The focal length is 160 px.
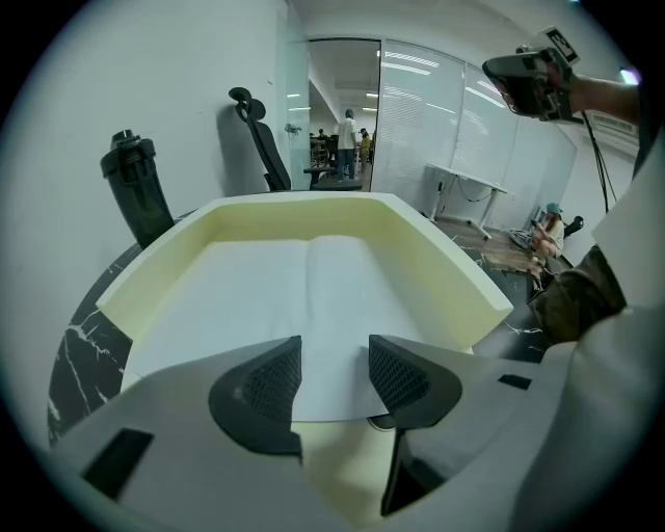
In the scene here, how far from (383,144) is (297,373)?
248.9 centimetres

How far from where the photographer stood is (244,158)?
0.83 metres

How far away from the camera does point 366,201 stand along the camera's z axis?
0.675 ft

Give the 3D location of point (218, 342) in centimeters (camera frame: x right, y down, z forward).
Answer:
(-10.2, 7.0, 11.4)

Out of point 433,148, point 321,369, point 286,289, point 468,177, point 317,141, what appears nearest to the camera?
point 321,369

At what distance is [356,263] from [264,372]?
15.1cm

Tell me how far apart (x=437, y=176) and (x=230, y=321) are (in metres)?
2.46

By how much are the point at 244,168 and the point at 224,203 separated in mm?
940

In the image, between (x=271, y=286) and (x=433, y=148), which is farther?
(x=433, y=148)

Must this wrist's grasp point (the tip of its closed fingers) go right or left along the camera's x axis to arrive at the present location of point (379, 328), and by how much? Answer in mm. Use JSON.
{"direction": "right", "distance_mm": 33}

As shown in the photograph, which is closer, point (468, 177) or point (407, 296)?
point (407, 296)

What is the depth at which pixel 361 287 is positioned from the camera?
161mm

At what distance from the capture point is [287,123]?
1103mm

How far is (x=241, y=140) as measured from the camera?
0.75 m

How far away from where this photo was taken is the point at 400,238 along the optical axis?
0.18 meters

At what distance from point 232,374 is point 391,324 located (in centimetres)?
12.4

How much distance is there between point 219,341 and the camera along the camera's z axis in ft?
0.36

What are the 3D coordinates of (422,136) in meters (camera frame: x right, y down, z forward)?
(1.226, -1.748, 1.611)

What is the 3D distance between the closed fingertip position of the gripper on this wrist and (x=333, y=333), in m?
0.02

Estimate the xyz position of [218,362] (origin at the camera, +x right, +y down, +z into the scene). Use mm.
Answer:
(-51, 44, 54)

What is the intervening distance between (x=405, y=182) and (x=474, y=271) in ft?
8.09

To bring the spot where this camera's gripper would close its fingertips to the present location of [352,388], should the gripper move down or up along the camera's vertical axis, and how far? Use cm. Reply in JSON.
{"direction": "down", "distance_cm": 3.4}

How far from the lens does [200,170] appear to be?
0.54 m

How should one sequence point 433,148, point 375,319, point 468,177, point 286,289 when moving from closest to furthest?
point 375,319 < point 286,289 < point 468,177 < point 433,148

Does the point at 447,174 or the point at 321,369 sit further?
the point at 447,174

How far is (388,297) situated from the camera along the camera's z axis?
0.15 metres

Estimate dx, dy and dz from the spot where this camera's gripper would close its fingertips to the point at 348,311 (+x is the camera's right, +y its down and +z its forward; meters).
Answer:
(0.007, -0.010, 0.030)
